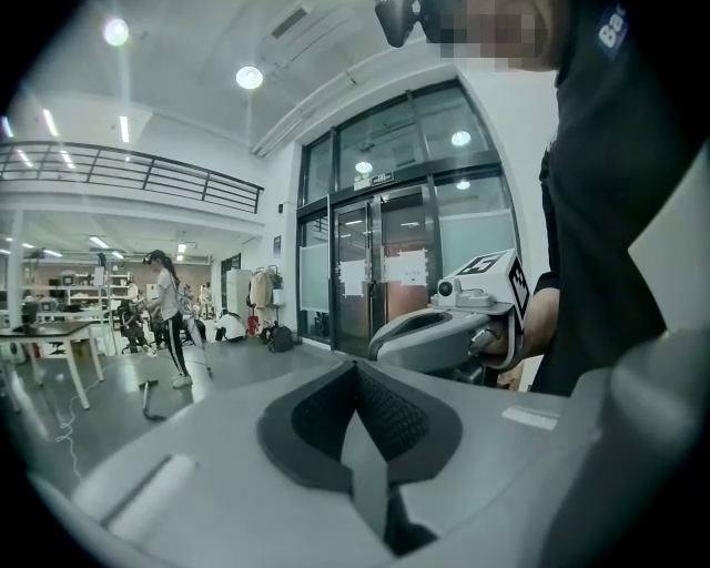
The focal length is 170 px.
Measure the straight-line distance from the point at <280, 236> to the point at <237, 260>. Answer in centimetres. Just about 239.9 cm.
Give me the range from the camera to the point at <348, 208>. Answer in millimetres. That's 2292 mm.
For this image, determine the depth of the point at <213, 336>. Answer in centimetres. 274.2 cm or so.
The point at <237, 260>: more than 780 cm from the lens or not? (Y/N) N
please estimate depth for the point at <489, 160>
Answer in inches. 47.0 in.
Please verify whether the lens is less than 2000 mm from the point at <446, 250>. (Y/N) Y
